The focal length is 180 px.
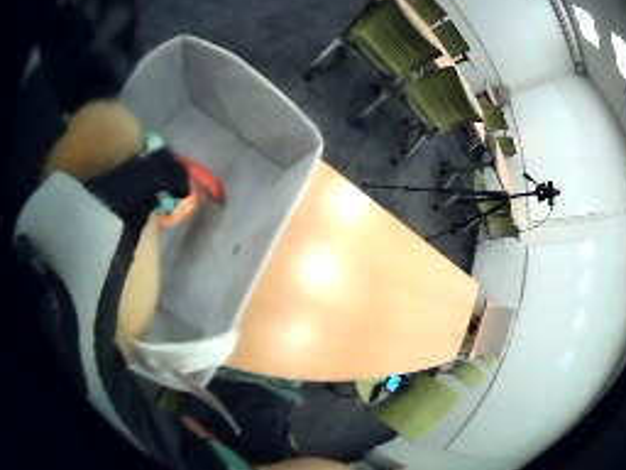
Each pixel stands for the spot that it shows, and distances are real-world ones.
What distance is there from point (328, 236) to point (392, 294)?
200 millimetres

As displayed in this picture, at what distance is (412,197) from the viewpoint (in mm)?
1221

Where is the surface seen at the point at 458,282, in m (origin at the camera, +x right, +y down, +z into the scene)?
(0.430, 0.163, 0.453)

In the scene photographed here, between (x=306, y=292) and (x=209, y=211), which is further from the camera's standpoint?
(x=306, y=292)

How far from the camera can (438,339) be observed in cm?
42.8

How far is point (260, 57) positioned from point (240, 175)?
1224mm

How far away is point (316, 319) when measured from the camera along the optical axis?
343 millimetres

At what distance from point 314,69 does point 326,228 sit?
3.854 feet

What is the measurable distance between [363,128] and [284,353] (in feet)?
4.157

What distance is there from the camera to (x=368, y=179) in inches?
42.19

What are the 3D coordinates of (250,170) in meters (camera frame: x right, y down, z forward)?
(-0.093, -0.092, 0.255)

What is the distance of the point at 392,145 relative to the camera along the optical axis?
45.07 inches

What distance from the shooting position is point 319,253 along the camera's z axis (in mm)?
345

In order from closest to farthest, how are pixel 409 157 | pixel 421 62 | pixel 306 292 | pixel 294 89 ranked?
pixel 306 292 < pixel 421 62 < pixel 294 89 < pixel 409 157

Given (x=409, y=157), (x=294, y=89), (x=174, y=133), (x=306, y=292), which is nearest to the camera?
(x=174, y=133)

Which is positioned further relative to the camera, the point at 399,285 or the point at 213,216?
the point at 399,285

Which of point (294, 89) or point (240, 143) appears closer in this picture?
point (240, 143)

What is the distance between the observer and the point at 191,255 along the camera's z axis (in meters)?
0.227

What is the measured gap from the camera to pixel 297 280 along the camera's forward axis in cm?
33.5

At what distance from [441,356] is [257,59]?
1.727 metres

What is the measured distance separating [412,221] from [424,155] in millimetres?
592

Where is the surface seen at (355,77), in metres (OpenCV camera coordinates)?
(0.301, -1.203, 1.066)

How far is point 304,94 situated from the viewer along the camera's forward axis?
94.6 centimetres
